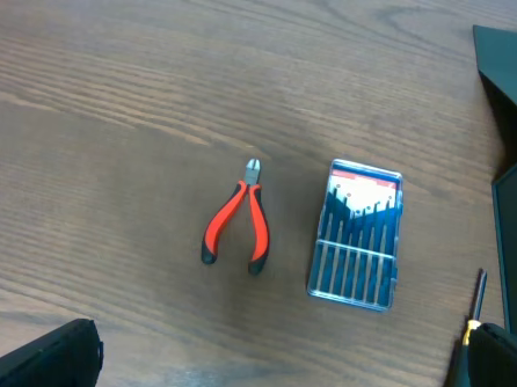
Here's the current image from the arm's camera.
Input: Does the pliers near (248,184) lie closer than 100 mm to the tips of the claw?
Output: Nope
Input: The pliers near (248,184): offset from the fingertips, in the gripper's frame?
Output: Left 34 mm / down 61 mm / forward 252 mm
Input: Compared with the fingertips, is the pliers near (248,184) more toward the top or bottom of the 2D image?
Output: Top
